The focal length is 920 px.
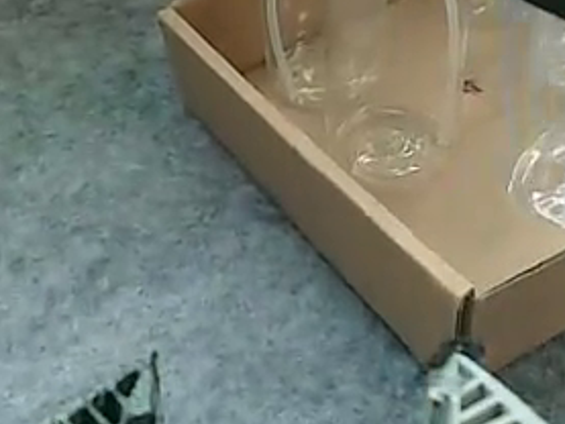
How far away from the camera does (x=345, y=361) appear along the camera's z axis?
255 mm

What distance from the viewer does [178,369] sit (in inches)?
10.13

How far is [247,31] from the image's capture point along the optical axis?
0.327 metres

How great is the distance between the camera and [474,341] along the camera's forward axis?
230 millimetres

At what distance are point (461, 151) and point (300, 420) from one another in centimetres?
10.9

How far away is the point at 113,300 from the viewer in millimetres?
276

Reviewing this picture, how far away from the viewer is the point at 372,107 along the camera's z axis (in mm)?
320

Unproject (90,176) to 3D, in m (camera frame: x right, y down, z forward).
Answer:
(-0.066, -0.012, 0.312)

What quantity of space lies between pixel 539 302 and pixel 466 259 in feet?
0.134

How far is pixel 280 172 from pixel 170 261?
0.046 metres

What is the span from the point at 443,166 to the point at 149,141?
100mm

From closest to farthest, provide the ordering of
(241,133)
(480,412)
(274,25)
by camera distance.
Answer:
(480,412), (241,133), (274,25)

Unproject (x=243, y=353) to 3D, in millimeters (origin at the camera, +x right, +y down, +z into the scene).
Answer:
(-11, 40, 259)

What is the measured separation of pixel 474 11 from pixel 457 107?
4.9 cm

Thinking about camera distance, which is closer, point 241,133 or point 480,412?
point 480,412

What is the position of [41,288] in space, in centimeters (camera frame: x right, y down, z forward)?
(-7.5, 2.4, 28.1)

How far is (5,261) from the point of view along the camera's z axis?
0.289 metres

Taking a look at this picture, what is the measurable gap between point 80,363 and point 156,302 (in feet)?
0.097

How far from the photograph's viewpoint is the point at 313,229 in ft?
0.881

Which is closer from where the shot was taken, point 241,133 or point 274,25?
point 241,133

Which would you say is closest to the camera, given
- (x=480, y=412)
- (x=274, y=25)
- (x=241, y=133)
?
(x=480, y=412)

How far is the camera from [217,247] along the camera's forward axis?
0.939 feet
